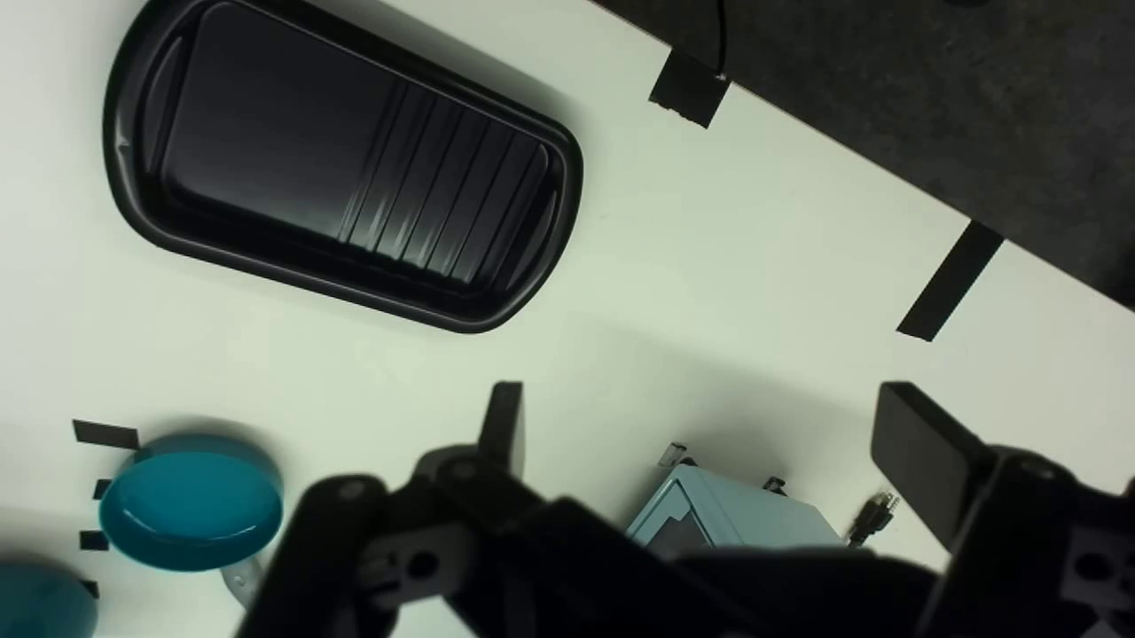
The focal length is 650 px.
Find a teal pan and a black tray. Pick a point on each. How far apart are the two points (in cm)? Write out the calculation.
Teal pan: at (190, 509), depth ≈ 47.8 cm
Black tray: at (354, 159), depth ≈ 39.6 cm
Gap in the image plane ≈ 28.0 cm
Depth gap = 47.8 − 39.6 = 8.2 cm
Total distance = √(gap in the image plane² + depth gap²) = √(28.0² + 8.2²) = 29.2 cm
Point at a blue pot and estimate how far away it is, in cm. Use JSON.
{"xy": [41, 602], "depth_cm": 44.9}
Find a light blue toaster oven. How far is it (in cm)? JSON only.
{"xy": [755, 509], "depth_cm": 58.0}
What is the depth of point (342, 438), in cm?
49.3
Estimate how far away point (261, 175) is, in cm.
38.6
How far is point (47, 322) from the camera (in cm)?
39.3
